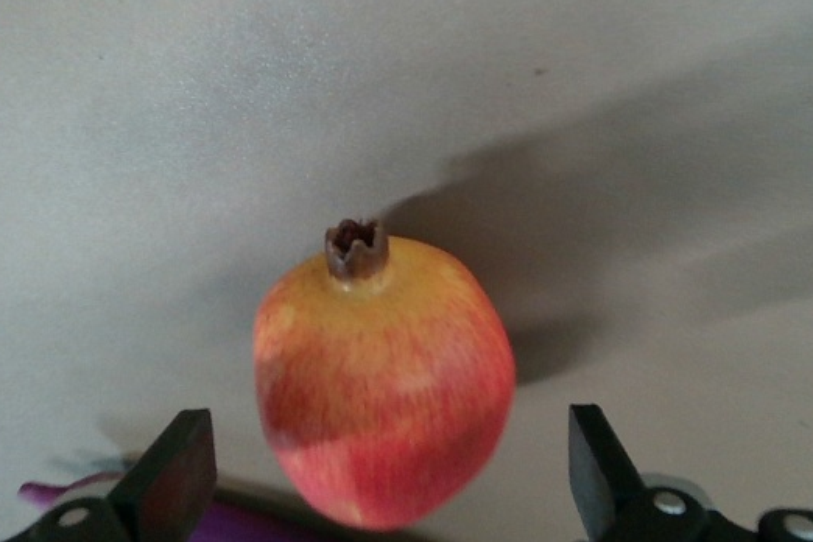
Width of the fruit please. Answer: 69 mm
What is the distance between the camera and the fruit? Answer: 141 mm
